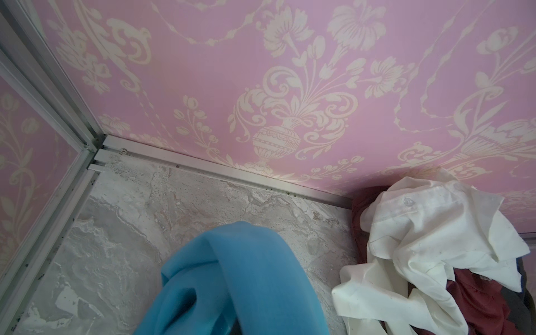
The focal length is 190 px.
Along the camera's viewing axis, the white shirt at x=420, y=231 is 30 cm out.
